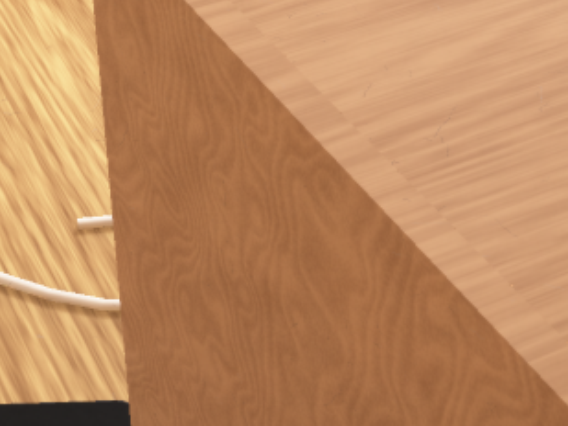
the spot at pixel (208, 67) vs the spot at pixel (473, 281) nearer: the spot at pixel (473, 281)
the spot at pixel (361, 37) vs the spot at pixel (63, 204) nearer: the spot at pixel (361, 37)
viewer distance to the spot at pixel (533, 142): 15.8 inches
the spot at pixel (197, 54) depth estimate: 17.8 inches
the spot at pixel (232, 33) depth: 17.2 inches
